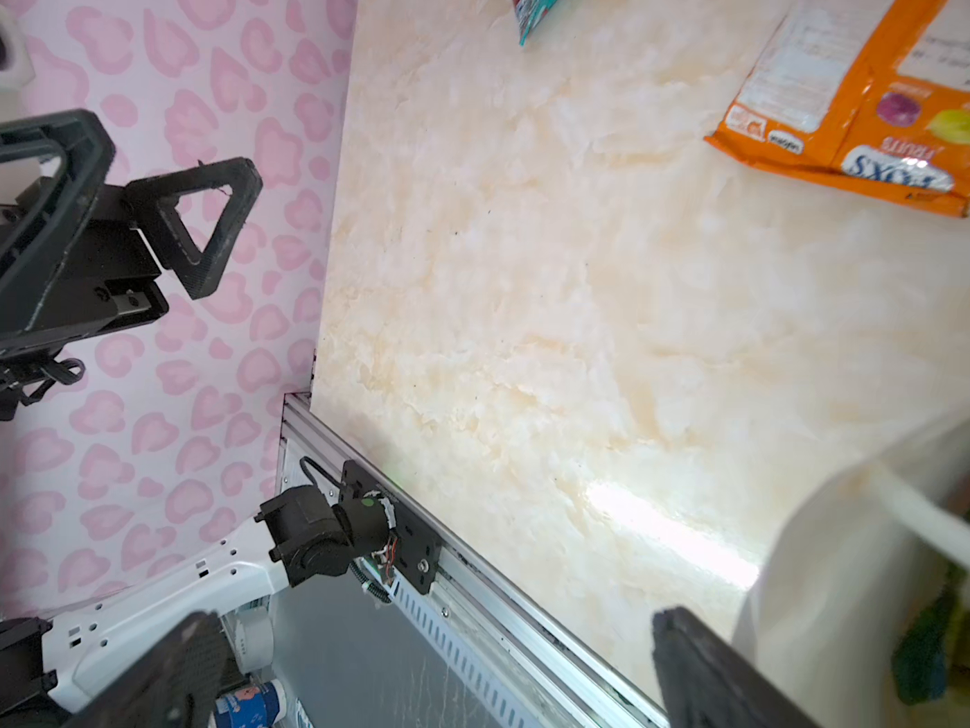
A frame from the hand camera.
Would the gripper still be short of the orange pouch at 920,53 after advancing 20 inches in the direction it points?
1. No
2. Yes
1.
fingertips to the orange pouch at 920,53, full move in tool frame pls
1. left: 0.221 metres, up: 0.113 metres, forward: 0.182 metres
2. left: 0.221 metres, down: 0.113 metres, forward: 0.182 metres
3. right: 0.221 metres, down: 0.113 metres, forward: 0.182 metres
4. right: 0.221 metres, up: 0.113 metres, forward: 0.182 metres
4.
